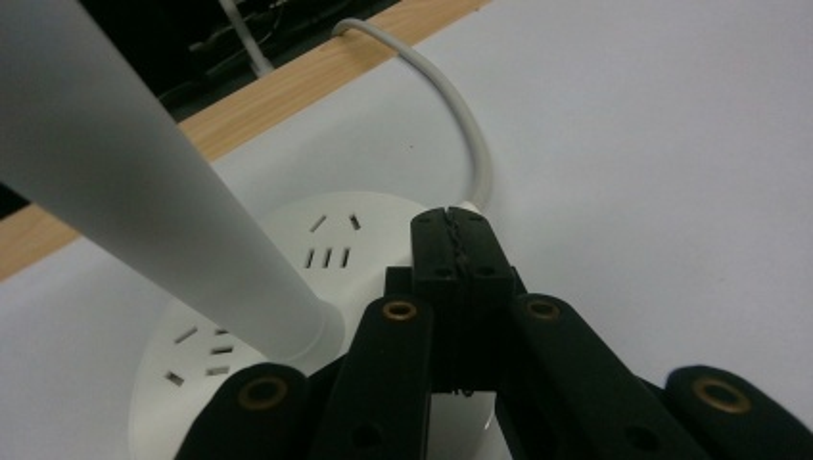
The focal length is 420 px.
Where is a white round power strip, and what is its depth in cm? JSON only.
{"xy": [340, 232], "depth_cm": 14.2}
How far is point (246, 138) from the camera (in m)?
0.263
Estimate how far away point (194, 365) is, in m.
0.124
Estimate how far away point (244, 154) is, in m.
0.231
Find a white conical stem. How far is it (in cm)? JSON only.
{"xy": [100, 158], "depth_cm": 5.7}
